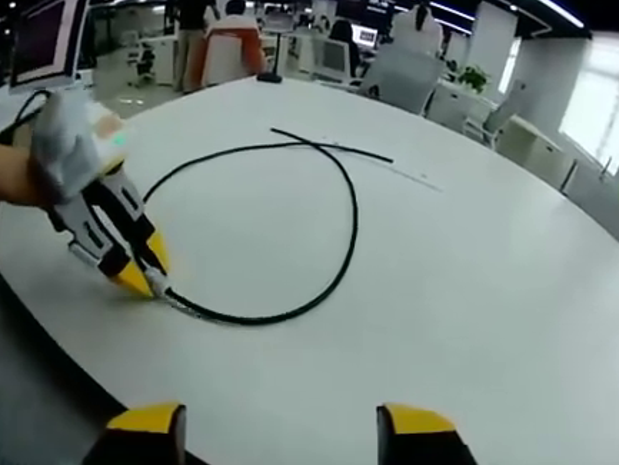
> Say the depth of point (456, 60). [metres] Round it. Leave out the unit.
4.02
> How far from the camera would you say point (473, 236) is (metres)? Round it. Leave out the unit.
0.47
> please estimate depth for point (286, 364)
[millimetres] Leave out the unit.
245
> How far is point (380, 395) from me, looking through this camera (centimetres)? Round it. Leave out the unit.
23
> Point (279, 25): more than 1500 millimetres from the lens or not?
yes
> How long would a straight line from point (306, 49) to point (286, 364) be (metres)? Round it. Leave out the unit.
5.00
